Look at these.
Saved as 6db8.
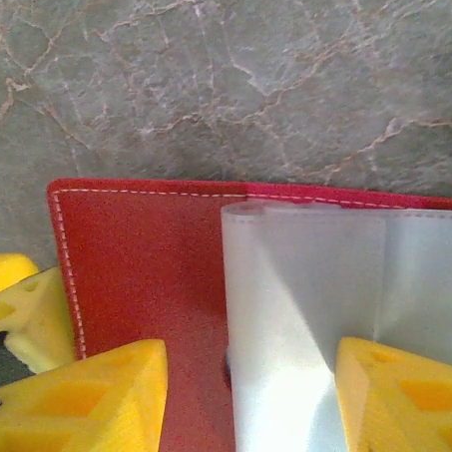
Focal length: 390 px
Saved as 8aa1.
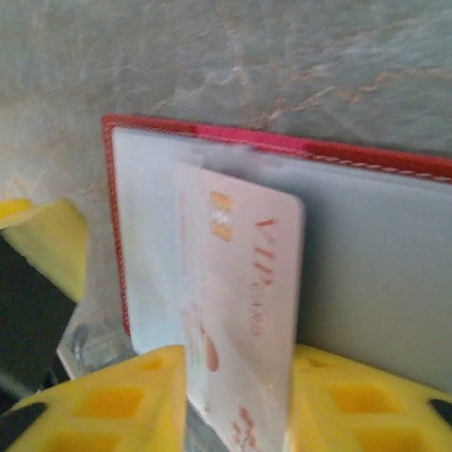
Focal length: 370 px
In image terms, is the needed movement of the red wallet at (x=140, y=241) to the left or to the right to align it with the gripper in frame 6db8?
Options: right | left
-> right
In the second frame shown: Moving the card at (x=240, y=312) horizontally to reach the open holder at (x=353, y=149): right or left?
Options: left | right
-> right
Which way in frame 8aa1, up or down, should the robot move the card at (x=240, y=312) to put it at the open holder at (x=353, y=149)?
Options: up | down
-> up
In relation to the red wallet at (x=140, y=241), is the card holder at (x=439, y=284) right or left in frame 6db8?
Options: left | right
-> right
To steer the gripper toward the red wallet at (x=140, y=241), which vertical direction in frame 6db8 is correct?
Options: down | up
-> up
